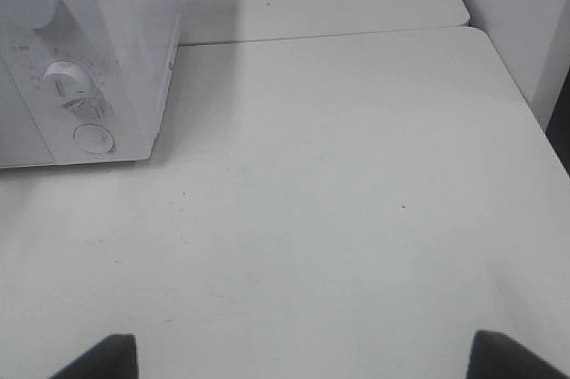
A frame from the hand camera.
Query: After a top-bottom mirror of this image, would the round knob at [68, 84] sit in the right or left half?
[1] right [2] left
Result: [2]
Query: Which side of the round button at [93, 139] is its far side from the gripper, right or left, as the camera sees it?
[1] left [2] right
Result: [1]
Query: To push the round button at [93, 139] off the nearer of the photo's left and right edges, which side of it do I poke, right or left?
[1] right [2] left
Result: [1]
